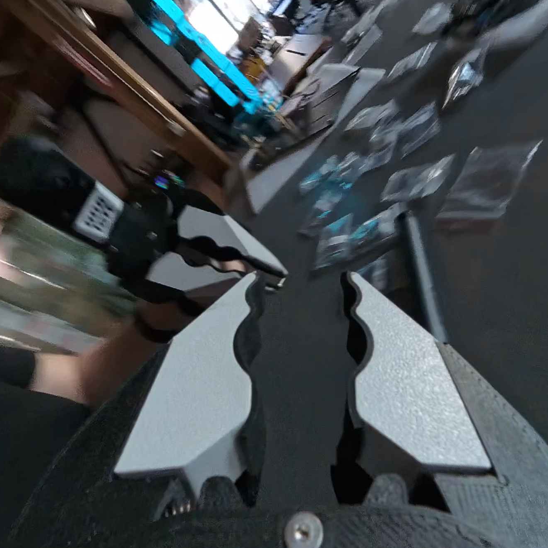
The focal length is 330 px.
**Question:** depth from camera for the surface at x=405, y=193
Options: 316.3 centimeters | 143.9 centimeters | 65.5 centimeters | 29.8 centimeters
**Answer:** 29.8 centimeters

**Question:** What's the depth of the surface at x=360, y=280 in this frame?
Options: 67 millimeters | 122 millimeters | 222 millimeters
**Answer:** 122 millimeters

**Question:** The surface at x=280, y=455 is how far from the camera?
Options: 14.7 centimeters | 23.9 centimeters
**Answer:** 23.9 centimeters

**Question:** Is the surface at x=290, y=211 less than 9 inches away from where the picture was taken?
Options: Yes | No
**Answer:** No

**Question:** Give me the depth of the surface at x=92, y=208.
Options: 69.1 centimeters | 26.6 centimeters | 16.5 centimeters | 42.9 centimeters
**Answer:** 26.6 centimeters

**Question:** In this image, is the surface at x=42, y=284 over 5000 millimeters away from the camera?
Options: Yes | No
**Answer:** No

